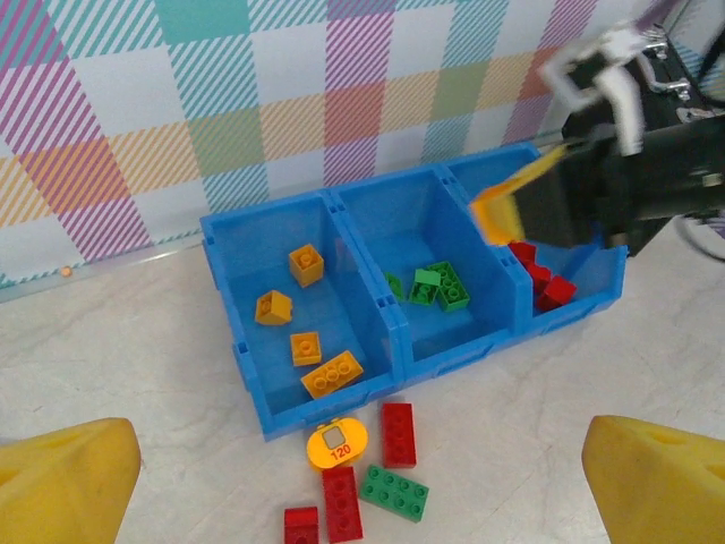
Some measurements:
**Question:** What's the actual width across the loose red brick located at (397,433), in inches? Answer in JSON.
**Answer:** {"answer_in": 1.5}

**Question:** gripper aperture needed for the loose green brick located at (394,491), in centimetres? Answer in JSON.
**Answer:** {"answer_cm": 3.3}

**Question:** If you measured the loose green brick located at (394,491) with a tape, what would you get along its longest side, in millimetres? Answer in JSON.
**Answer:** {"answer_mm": 65}

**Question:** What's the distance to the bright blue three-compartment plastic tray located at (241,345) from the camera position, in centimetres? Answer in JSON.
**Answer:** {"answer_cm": 41.7}

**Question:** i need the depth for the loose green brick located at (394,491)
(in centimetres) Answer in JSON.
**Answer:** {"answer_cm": 43.7}

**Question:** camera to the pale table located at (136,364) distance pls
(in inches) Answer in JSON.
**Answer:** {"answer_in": 20.1}

